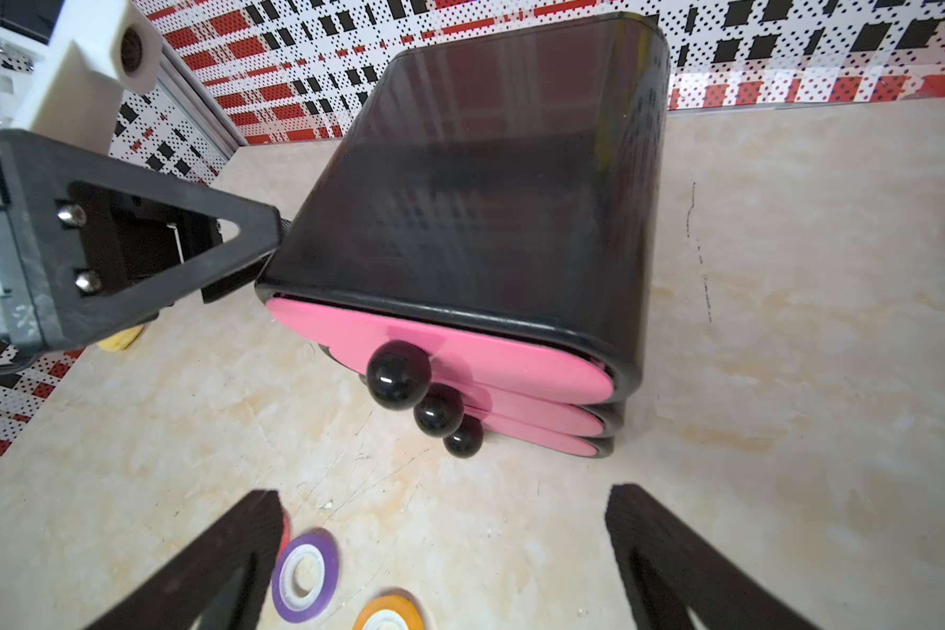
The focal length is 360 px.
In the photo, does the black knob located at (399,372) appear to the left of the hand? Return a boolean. true
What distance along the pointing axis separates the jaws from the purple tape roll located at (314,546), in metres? 0.117 m
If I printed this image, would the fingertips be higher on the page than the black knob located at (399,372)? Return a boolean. false
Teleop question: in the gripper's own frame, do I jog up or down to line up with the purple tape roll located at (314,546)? down
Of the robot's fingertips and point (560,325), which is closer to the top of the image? point (560,325)
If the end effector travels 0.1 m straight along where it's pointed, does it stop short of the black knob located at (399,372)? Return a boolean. false
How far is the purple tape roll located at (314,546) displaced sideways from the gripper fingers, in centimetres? left 10.3 cm
